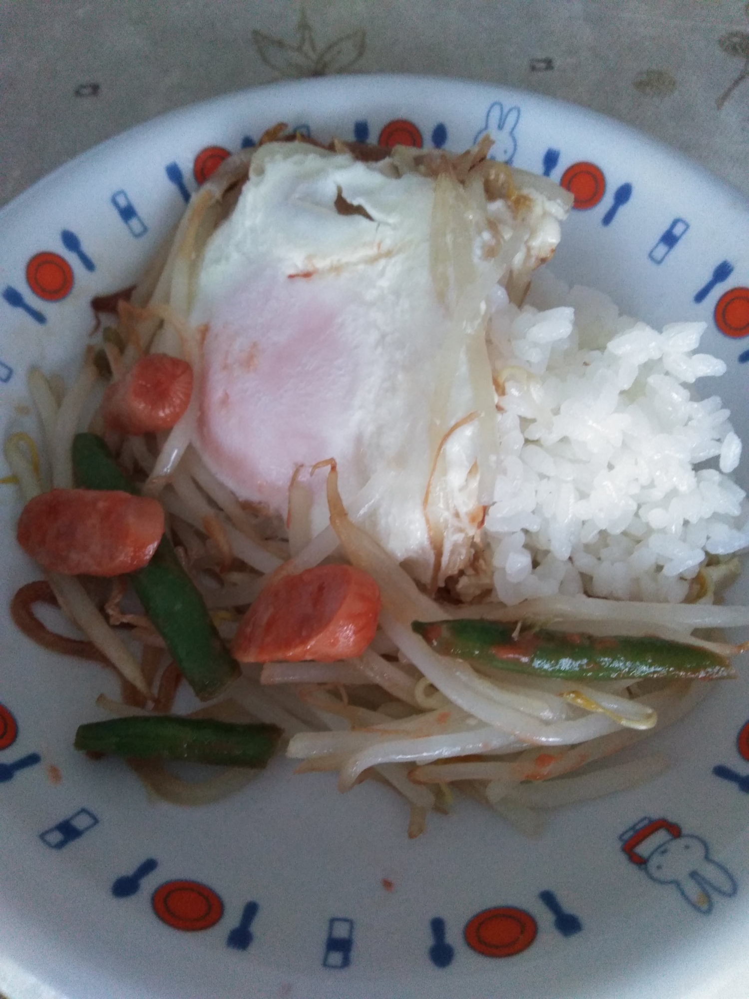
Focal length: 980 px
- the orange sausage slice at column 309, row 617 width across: 0.7 inches
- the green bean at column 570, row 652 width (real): 0.3 inches
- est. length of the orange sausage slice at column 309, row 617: 1.2 inches
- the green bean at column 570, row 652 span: 2.5 inches
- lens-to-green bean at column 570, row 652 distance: 7.5 inches
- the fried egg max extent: 3.8 inches
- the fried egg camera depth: 8.5 inches
